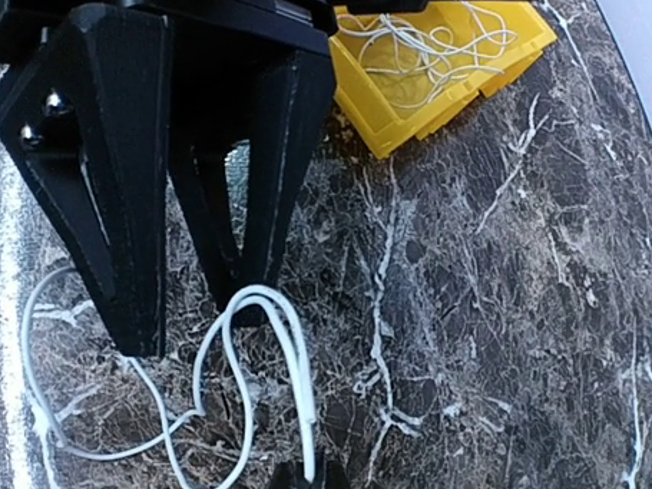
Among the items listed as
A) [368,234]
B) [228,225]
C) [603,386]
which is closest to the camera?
[228,225]

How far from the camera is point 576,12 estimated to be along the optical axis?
1.588 ft

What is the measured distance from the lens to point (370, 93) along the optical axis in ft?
1.030

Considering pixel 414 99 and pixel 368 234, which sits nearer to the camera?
pixel 368 234

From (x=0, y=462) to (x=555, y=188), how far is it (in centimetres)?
46.5

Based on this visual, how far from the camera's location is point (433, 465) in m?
0.306

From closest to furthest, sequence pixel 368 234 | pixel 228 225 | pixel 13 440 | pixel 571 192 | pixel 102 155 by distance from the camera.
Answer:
pixel 102 155
pixel 228 225
pixel 13 440
pixel 368 234
pixel 571 192

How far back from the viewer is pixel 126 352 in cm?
11.4

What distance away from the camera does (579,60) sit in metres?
0.457

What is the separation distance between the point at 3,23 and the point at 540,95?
443 millimetres

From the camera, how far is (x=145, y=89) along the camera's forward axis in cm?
9.4

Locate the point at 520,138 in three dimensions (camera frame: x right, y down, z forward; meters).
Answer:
(0.171, -0.091, 0.400)

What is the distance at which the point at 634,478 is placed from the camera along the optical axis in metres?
0.347

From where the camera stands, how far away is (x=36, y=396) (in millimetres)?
248

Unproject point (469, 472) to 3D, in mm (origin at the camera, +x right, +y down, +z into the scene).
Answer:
(101, 160, 311)

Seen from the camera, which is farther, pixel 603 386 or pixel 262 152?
pixel 603 386

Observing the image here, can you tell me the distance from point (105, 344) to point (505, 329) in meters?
0.276

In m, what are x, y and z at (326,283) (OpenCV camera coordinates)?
(0.000, 0.025, 0.320)

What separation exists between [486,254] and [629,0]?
16.67 inches

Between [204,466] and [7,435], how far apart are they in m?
0.124

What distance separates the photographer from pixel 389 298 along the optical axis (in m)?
0.328

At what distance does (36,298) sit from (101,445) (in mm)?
98

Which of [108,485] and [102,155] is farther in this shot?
[108,485]
